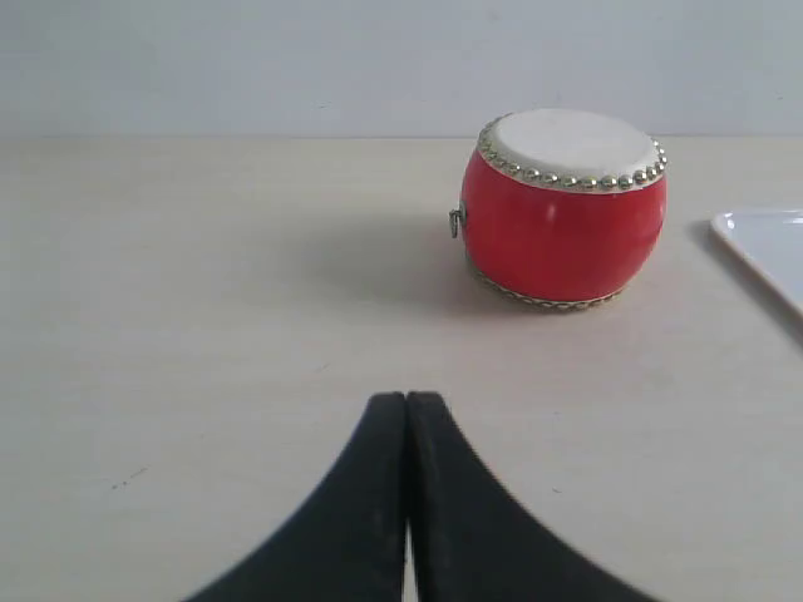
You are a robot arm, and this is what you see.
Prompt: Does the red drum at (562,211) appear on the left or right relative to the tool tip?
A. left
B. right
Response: B

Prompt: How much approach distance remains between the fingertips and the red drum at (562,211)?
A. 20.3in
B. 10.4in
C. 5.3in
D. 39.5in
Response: B

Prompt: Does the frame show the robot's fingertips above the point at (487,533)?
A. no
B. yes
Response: B

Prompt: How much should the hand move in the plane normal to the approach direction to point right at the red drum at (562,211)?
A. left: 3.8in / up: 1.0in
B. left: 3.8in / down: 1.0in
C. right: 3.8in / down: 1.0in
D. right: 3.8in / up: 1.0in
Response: C

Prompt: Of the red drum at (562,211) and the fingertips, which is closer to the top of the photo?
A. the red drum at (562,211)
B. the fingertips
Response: A

